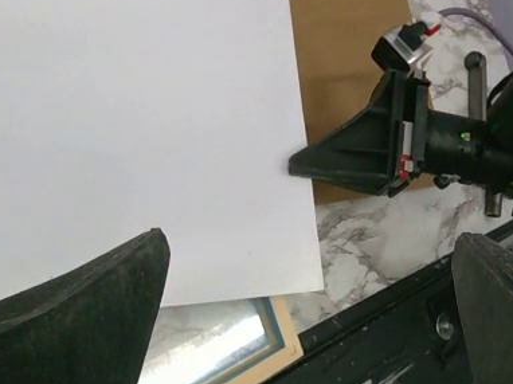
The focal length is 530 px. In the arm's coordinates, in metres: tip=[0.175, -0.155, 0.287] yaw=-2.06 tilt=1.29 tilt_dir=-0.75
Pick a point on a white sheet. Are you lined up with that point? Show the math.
White sheet: pixel (100, 79)
Where the gripper would land if lowered vertically: (55, 305)
Gap right in the picture ≈ 0.002 m
Gap up in the picture ≈ 0.161 m
Picture right, in the arm's axes = (cos(yaw), sin(yaw)) = (cos(-2.06), sin(-2.06)) = (-0.470, -0.883)
Picture up, in the arm's axes = (-sin(yaw), cos(yaw)) = (0.883, -0.470)
Move = gap right × picture right + gap up × picture up = 0.002 × (-0.470, -0.883) + 0.161 × (0.883, -0.470) = (0.141, -0.077) m
New position = tip + move = (0.175, -0.155) + (0.141, -0.077) = (0.316, -0.232) m
Length of the move = √(0.141² + (-0.077)²) = 0.161 m
Lined up (within 0.02 m)? 0.161 ≥ 0.02, so no
